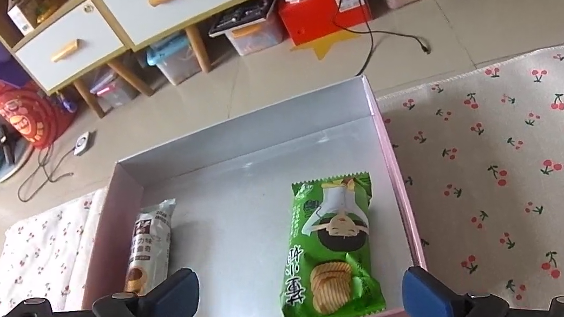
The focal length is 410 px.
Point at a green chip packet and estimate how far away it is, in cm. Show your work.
Location: (328, 286)
Endpoints: (287, 258), (369, 248)
Span in pixels = √((369 - 287)² + (258 - 248)²) = 83 px
True span ≈ 4.7 cm
Distance from the camera = focal length × true span / span in pixels = 410 × 4.7 / 83 = 23.2 cm
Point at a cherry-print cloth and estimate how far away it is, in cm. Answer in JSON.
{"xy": [48, 247], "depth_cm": 41.7}
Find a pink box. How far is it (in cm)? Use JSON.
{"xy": [229, 173], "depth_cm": 36.5}
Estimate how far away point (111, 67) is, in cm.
111.9
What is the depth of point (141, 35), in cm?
102.3
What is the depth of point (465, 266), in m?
0.241
